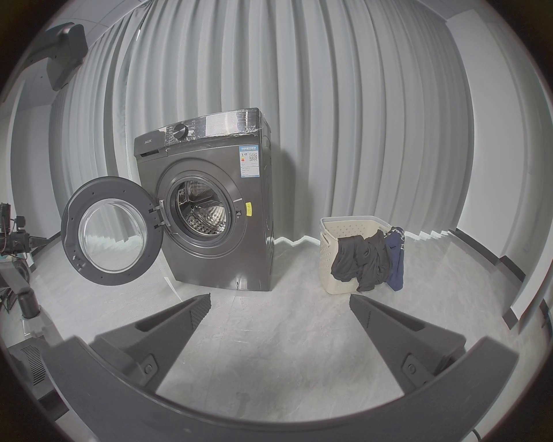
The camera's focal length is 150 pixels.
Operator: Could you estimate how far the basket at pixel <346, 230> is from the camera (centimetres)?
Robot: 82.8 cm.
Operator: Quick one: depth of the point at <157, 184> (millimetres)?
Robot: 543 mm.
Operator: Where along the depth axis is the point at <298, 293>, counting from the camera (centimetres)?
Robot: 75.2 cm.
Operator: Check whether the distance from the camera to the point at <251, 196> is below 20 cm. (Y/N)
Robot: N.
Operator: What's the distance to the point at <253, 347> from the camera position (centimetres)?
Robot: 48.9 cm.
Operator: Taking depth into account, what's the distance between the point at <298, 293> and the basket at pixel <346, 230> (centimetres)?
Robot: 44.3 cm.
